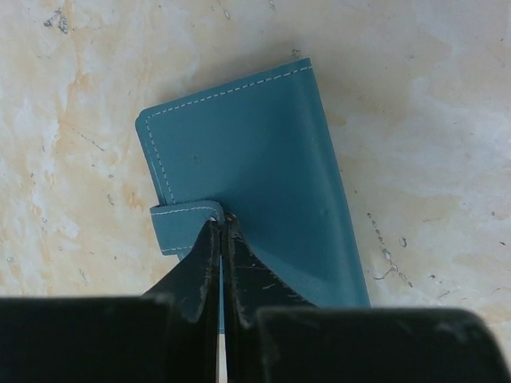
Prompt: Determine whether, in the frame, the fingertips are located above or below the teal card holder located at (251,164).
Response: Below

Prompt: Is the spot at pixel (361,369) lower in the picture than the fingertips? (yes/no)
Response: Yes

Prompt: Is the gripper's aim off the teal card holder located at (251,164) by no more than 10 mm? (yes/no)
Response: No

